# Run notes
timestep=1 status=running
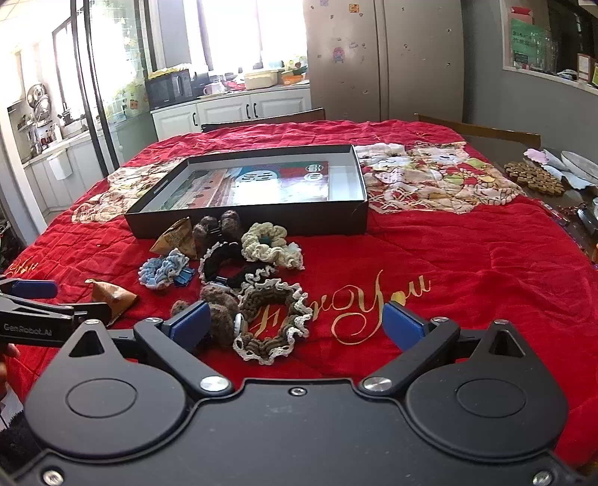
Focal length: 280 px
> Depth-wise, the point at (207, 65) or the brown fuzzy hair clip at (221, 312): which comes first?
brown fuzzy hair clip at (221, 312)
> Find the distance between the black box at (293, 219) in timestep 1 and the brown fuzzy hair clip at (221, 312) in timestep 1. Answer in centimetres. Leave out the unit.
14.6
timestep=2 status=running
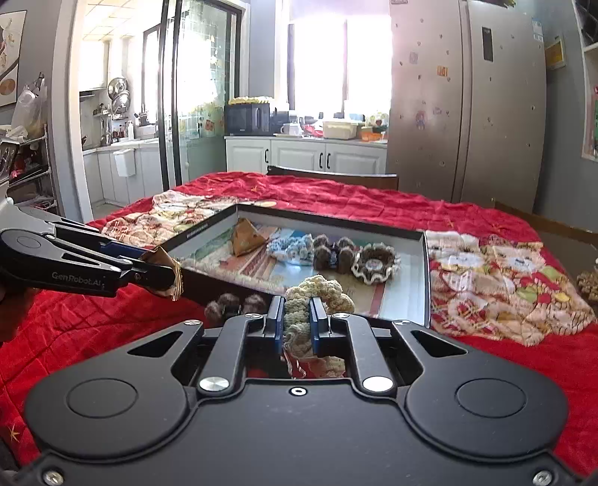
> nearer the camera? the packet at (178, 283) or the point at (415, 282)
packet at (178, 283)
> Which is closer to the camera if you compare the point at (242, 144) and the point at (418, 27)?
point at (418, 27)
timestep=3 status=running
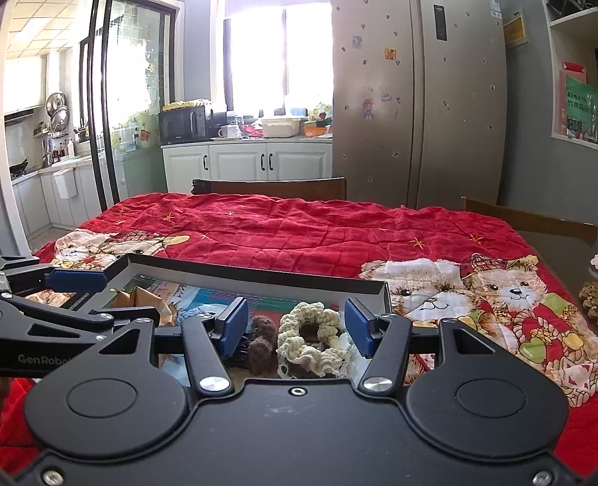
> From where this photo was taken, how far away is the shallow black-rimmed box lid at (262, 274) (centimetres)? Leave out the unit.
28.7
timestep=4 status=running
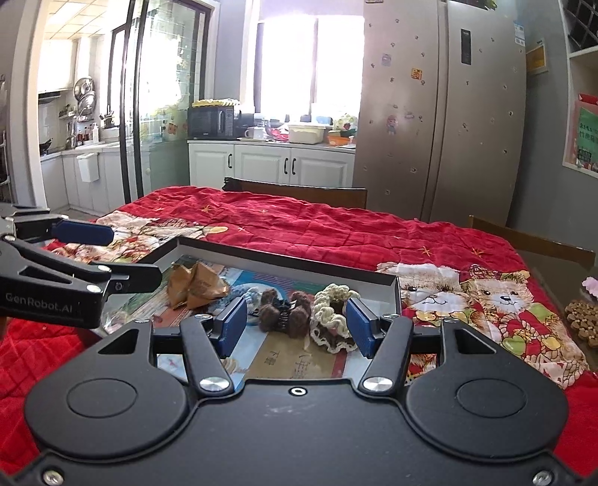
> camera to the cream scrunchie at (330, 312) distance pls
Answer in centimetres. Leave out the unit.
25.7
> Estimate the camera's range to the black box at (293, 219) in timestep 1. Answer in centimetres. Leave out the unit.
30.6
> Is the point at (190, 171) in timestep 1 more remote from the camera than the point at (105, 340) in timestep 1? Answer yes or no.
Yes
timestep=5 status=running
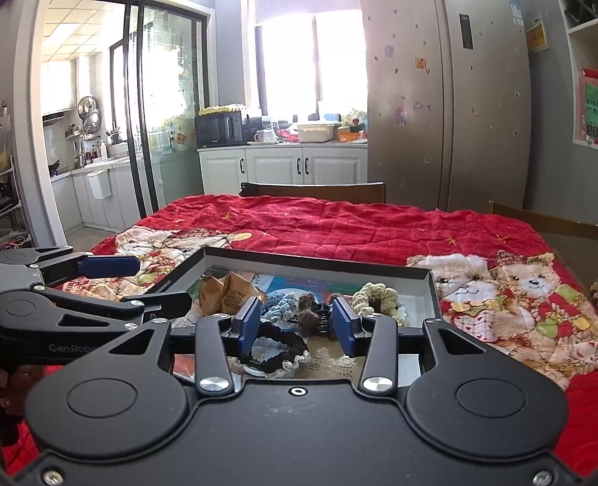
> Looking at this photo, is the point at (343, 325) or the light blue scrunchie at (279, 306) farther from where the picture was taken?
light blue scrunchie at (279, 306)
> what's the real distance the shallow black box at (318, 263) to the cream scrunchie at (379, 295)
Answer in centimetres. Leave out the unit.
10.0
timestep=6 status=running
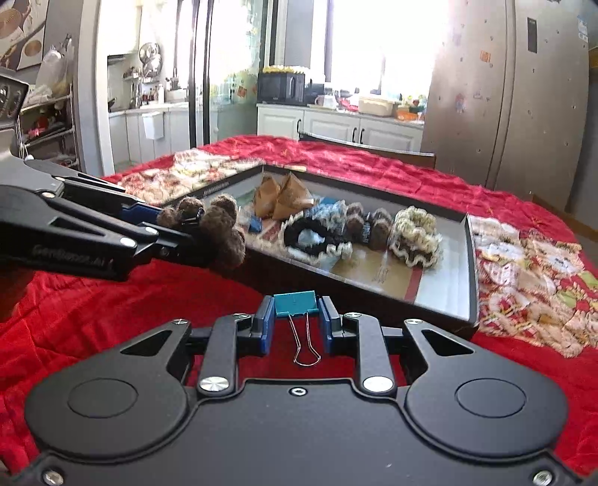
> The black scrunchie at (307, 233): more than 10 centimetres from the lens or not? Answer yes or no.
Yes
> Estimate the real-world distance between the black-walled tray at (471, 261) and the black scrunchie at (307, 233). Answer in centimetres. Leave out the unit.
16.6
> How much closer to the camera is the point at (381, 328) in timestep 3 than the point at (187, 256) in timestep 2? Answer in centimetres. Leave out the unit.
27.7
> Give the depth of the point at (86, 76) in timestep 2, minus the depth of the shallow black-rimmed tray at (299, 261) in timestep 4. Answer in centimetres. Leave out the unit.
216.4
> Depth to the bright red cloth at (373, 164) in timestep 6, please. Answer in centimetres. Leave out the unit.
60.0
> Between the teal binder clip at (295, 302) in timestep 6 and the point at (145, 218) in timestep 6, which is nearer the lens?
teal binder clip at (295, 302) in timestep 6
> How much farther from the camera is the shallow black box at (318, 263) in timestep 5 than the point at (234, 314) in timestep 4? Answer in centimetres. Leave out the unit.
24.7
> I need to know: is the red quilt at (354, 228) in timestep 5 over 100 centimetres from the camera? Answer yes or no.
No
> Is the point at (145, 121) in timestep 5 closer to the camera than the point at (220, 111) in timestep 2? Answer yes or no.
Yes
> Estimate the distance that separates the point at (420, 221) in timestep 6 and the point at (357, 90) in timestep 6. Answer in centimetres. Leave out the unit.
215.3
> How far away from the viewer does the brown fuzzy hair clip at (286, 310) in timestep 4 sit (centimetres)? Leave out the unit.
27.4
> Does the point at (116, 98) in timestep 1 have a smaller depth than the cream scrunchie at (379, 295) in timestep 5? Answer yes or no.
No
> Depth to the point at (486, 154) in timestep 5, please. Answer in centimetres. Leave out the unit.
113.1
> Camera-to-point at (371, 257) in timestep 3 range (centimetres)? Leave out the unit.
37.9
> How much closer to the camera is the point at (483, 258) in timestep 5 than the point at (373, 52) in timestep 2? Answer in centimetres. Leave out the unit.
149.6
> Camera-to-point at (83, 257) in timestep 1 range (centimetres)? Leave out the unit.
33.0
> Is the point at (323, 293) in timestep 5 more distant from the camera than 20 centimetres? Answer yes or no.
Yes
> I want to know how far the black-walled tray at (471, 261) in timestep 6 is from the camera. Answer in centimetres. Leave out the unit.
22.7
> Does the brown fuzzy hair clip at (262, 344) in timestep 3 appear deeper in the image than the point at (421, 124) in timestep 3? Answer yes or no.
No
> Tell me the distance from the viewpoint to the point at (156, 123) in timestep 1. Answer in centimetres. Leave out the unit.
201.8
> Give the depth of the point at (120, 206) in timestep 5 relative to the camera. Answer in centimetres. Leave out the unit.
245.1
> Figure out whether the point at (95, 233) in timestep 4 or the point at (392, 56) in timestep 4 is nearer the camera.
point at (95, 233) in timestep 4
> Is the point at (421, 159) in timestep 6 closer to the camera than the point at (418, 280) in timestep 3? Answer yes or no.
No
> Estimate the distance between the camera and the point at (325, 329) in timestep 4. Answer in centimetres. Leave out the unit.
25.9
